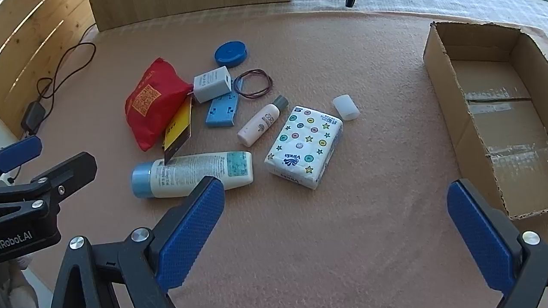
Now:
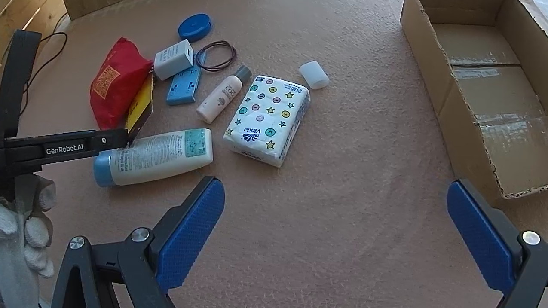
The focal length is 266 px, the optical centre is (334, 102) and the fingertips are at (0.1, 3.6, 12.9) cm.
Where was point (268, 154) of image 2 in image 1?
[307, 177]
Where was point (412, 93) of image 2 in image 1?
[432, 126]
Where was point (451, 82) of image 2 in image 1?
[468, 117]
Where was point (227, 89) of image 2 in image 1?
[266, 117]
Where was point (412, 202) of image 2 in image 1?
[430, 223]
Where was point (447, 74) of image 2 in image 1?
[464, 109]
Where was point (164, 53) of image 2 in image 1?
[203, 77]
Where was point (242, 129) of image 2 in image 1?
[283, 154]
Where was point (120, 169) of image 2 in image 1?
[161, 183]
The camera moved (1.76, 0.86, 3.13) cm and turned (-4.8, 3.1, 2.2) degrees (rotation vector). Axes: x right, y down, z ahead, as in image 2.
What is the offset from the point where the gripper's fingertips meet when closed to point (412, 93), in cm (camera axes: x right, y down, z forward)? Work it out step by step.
In image 1: (432, 126)
Lens distortion: small
With the camera's turn undone = (432, 126) rotated by (4.8, -3.1, -2.2) degrees = (416, 100)
Shift in y = 100 − 93 = 7 px, too small to triangulate
Estimated depth ≈ 26.9 cm
Right of the camera ≈ 8.1 cm
Down from the camera ≈ -0.9 cm
From the fingertips = (right, down, depth) − fingertips = (8.1, -0.9, 26.9) − (0.1, 3.6, 12.9) = (8.0, -4.5, 14.0) cm
If I closed now, would that point be between the fingertips? no
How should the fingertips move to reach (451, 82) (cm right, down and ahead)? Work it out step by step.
In image 1: (468, 117)
Lens distortion: too large to triangulate
Estimated depth ≈ 20.4 cm
Right of the camera ≈ 9.6 cm
Down from the camera ≈ -1.7 cm
From the fingertips = (right, down, depth) − fingertips = (9.6, -1.7, 20.4) − (0.1, 3.6, 12.9) = (9.5, -5.3, 7.5) cm
If I closed now, would that point be between the fingertips? no
